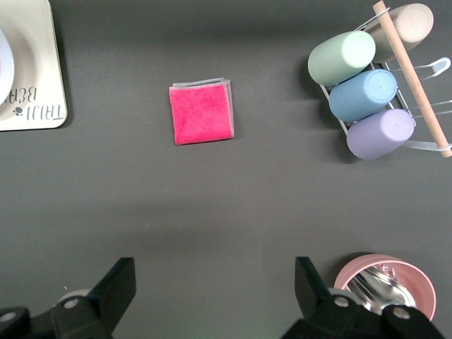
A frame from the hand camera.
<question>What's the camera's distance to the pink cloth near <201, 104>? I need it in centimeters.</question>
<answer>55.0 centimetres</answer>
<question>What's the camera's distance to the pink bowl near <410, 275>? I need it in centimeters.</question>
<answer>56.5 centimetres</answer>
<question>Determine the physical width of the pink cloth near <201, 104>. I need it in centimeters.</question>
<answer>12.2 centimetres</answer>
